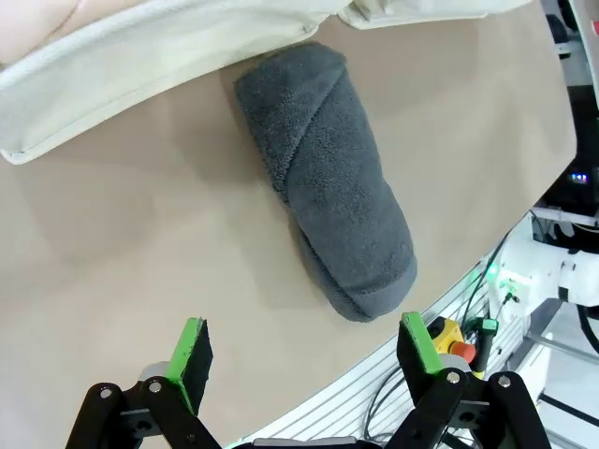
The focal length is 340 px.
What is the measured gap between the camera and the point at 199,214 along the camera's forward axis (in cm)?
25.2

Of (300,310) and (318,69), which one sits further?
(300,310)

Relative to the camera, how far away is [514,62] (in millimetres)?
416

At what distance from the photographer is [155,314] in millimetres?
245

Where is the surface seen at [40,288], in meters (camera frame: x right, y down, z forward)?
(-0.196, 0.044, 0.202)

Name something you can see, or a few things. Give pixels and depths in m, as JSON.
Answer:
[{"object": "grey towel", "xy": [327, 218], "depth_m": 0.233}]

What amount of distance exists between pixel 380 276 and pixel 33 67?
0.24 metres

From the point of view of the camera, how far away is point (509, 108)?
16.34 inches

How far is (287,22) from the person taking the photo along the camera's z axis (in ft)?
0.69

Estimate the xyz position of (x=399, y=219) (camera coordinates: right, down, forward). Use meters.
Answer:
(0.076, -0.008, 0.249)

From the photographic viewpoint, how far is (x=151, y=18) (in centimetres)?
10.6

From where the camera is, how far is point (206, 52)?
0.20m

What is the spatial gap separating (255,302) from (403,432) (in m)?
0.22

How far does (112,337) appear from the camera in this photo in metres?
0.23

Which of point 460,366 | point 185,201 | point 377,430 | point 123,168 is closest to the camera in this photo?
point 460,366

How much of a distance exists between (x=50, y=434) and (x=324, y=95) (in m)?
0.36

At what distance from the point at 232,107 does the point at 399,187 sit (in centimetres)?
18.1

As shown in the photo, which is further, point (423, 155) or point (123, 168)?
point (423, 155)
